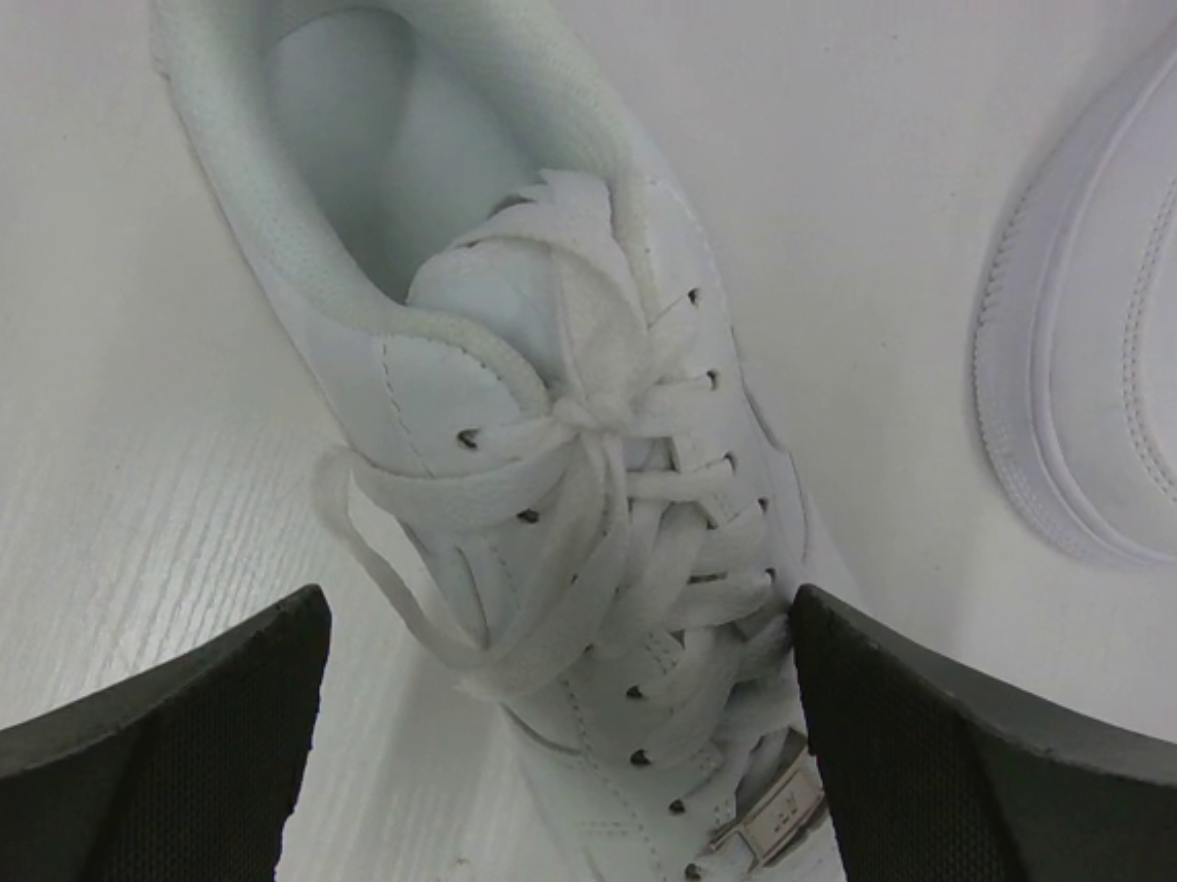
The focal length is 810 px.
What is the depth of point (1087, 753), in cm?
7.3
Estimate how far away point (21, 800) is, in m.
0.065
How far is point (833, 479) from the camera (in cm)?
22.8
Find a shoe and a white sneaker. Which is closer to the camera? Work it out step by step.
Shoe: pixel (479, 256), depth ~ 11.4 cm
White sneaker: pixel (1101, 334), depth ~ 20.2 cm
Depths: 11.4 < 20.2
Closer: shoe
